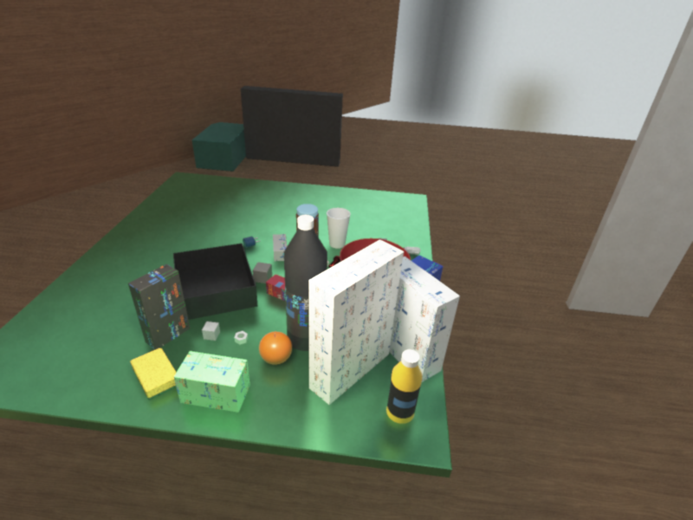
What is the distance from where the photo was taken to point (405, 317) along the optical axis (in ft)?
2.905

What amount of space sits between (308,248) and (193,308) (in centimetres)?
36.6

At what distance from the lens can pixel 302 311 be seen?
0.904m

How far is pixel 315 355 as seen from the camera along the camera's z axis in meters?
0.815

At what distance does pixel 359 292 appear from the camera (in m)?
0.758

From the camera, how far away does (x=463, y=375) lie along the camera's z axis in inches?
78.59

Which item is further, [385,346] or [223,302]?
[223,302]

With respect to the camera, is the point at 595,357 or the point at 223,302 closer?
the point at 223,302

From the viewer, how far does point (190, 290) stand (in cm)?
111.9

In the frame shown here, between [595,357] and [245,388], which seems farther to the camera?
[595,357]

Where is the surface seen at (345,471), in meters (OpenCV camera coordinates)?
(-0.005, 0.775, 1.592)

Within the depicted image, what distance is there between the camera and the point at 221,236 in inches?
53.13

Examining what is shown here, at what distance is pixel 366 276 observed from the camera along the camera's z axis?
29.67 inches

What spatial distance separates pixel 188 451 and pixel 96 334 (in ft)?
2.781

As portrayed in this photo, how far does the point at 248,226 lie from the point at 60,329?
1.957ft

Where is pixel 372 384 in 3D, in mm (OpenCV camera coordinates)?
(53, 258, 902)

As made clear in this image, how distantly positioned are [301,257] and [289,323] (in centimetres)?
18.1
